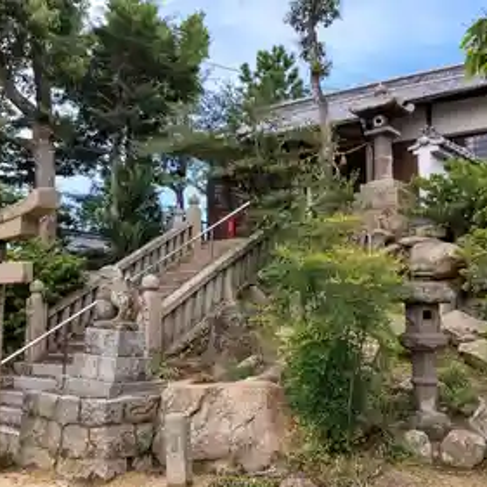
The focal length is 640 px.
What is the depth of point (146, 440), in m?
7.34
